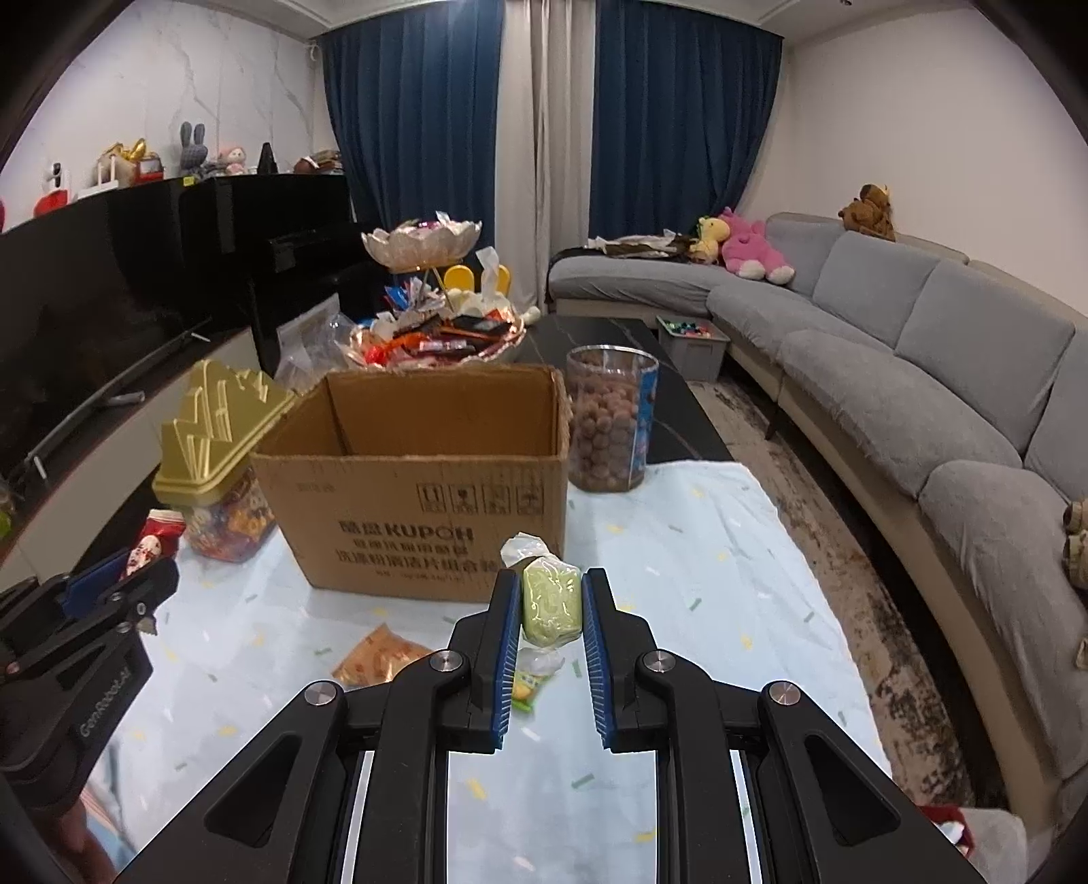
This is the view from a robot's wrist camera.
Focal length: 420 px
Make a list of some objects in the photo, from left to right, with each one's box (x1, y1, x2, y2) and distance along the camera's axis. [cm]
- plastic container gold lid: [152, 360, 296, 507], 33.5 cm
- clear plastic jar: [179, 466, 275, 562], 33.6 cm
- cardboard box: [251, 366, 569, 601], 25.6 cm
- orange snack packet: [332, 623, 431, 687], 24.9 cm
- clear plastic jar: [566, 345, 659, 492], 39.8 cm
- gray storage box: [657, 316, 728, 381], 163.6 cm
- pink plush toy: [720, 207, 795, 286], 188.7 cm

